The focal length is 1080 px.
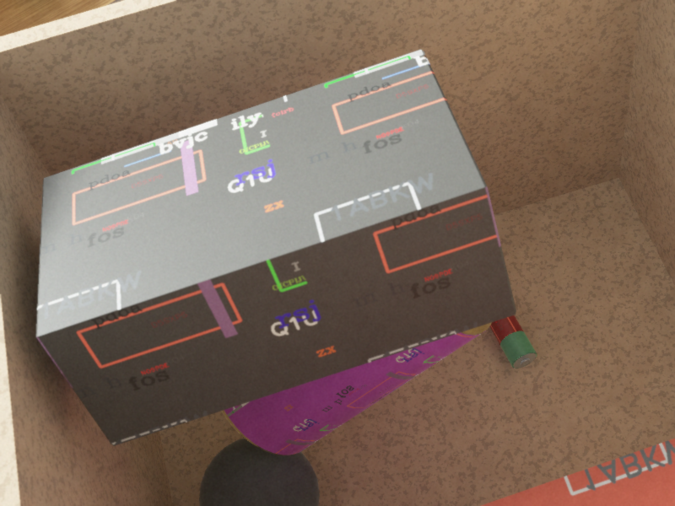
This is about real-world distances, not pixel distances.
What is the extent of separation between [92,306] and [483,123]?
0.26 meters

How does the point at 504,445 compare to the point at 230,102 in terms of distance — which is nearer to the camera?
the point at 230,102

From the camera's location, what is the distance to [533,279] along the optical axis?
0.59 metres

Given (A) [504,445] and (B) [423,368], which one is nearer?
(B) [423,368]

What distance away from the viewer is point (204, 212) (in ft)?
1.23

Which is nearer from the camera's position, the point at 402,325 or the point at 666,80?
the point at 402,325

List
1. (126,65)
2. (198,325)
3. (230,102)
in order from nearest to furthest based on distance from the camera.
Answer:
(198,325)
(126,65)
(230,102)

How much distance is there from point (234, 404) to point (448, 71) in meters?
0.20

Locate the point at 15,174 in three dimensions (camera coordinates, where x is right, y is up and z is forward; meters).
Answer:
(-0.129, 0.031, 0.433)

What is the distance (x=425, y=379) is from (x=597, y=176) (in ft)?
0.51

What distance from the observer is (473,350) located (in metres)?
0.57

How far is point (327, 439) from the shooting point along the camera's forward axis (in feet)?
1.82

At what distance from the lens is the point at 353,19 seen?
464 mm

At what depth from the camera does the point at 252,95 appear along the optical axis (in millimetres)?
486

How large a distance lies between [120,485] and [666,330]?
28.9 cm

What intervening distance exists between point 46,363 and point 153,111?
133 mm

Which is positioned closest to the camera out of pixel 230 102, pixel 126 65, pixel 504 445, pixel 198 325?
pixel 198 325

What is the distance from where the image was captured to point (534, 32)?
0.50 metres

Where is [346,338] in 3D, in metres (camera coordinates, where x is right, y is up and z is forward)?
(0.003, -0.030, 0.378)

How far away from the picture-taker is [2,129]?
43.5 centimetres

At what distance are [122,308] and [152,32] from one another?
0.461 ft

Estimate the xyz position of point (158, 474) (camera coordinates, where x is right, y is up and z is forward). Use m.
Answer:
(-0.089, -0.109, 0.535)

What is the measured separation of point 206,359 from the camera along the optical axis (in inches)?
14.68
